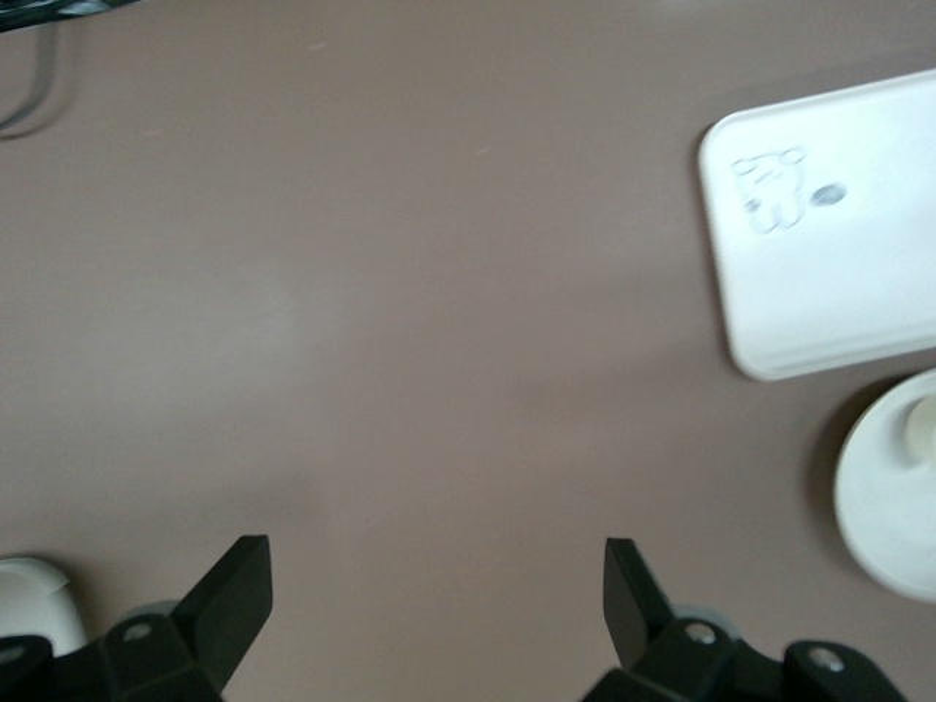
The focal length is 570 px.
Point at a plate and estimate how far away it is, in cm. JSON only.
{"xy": [885, 512], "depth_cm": 48.8}
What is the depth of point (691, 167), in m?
0.468
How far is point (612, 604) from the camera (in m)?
0.142
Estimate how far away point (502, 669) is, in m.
0.513
